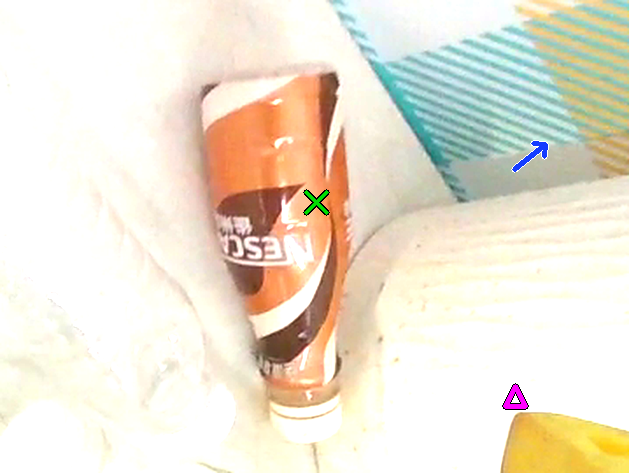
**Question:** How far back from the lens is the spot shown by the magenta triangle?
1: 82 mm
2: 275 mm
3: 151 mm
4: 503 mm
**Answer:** 2

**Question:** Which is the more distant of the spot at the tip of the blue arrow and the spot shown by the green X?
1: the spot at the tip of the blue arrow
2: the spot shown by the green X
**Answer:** 1

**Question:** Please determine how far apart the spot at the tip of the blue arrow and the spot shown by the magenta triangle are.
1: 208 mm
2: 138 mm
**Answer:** 1

